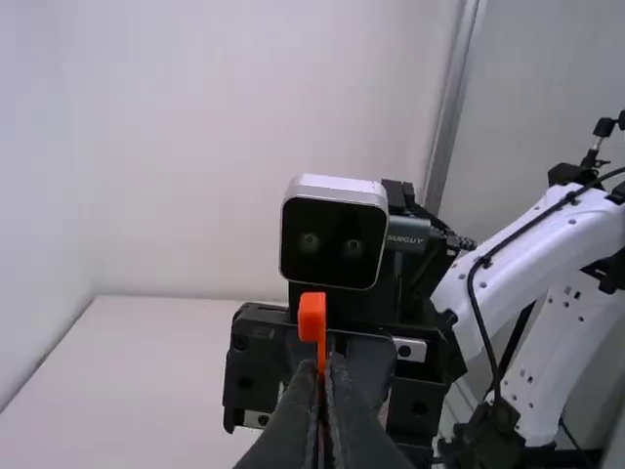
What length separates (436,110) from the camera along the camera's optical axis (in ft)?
2.80

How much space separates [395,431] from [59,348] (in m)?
0.80

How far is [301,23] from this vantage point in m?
0.76

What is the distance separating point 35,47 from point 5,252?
1.229 ft

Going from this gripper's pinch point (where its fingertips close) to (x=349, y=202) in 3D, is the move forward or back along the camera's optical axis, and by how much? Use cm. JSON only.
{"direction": "forward", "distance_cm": 5.4}

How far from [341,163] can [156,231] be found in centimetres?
46.3

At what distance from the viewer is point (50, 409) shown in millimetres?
615

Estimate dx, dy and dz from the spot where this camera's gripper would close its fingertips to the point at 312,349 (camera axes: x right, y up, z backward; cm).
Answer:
(-0.4, -1.1, -6.2)

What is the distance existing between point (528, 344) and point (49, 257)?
0.84 meters

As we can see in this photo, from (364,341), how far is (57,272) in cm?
83.1

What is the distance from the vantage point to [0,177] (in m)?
0.61

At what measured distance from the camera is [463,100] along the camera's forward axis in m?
0.82

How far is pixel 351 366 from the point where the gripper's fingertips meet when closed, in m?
0.06

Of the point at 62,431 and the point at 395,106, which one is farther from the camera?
the point at 395,106

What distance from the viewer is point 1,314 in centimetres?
61.6

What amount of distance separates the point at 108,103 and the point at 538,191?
39.15 inches

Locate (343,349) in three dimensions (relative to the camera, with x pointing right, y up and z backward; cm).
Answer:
(1.0, -4.8, -16.3)

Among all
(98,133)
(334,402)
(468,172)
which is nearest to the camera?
(334,402)

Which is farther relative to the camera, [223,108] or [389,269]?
[223,108]

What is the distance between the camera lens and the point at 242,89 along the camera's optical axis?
0.80 metres

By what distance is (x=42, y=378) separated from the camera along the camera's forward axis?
0.67 m

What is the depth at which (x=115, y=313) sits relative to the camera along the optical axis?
0.88 metres

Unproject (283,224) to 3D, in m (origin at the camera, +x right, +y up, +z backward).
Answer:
(-0.015, 0.006, -0.156)

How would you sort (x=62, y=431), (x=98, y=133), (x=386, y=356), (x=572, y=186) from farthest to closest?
(x=98, y=133)
(x=62, y=431)
(x=572, y=186)
(x=386, y=356)

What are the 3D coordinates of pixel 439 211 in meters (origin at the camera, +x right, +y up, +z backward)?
(0.287, 0.064, -0.921)

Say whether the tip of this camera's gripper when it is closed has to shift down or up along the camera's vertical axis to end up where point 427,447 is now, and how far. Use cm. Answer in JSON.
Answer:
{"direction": "down", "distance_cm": 6.1}

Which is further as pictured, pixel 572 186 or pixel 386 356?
pixel 572 186
